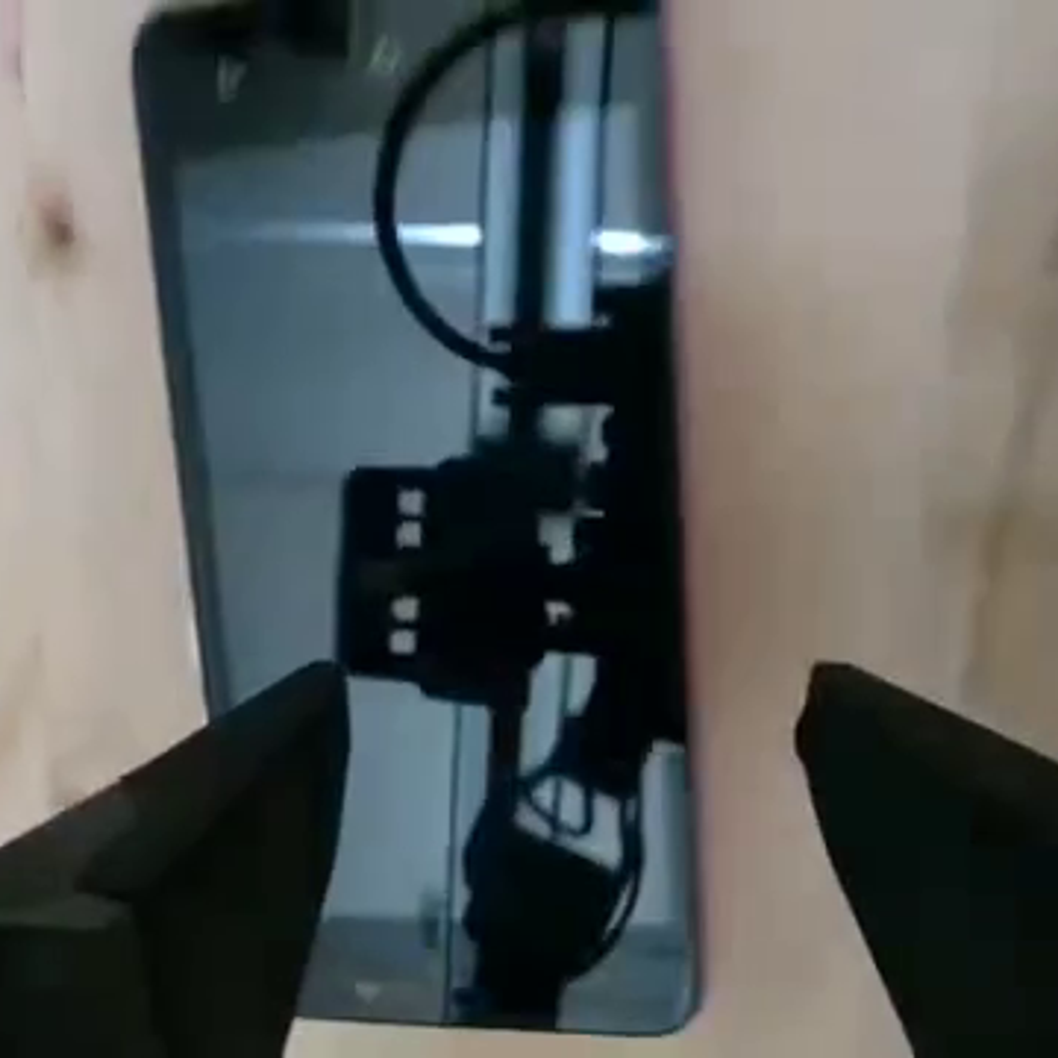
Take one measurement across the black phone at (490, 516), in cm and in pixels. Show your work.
True span ≈ 7.4 cm
Edges: (186, 529), (677, 509)
Apparent span = √((677 − 186)² + (529 − 509)²) = 491 px
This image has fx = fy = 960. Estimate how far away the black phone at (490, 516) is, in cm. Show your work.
Depth = focal length × true span ÷ apparent span = 960 × 7.4 ÷ 491 = 14.5 cm
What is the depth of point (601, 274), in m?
0.130
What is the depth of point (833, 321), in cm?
12.8
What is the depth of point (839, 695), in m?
0.098
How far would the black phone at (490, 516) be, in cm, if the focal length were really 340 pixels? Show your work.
Depth = focal length × true span ÷ apparent span = 340 × 7.4 ÷ 491 = 5.1 cm
